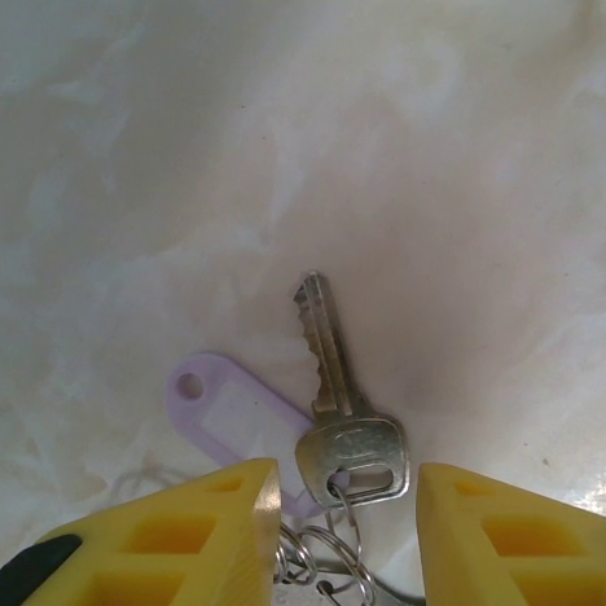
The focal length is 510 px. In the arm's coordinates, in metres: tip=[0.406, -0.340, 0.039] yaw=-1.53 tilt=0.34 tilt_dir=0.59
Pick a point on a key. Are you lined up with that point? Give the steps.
Key: at (334, 373)
Going straight down, the gripper lands at: (366, 438)
Offset right in the picture ≈ -0.006 m
Offset up in the picture ≈ 0.015 m
Picture right, in the arm's axes = (cos(yaw), sin(yaw)) = (cos(-1.53), sin(-1.53)) = (0.041, -0.999)
Picture up, in the arm's axes = (-sin(yaw), cos(yaw)) = (0.999, 0.041)
Move = offset right × picture right + offset up × picture up = -0.006 × (0.041, -0.999) + 0.015 × (0.999, 0.041) = (0.015, 0.007) m
Target = tip + move = (0.406, -0.340) + (0.015, 0.007) = (0.421, -0.333) m
Distance to move = √(0.015² + 0.007²) = 0.017 m
Lined up (within 0.02 m)? 0.017 < 0.02, so yes
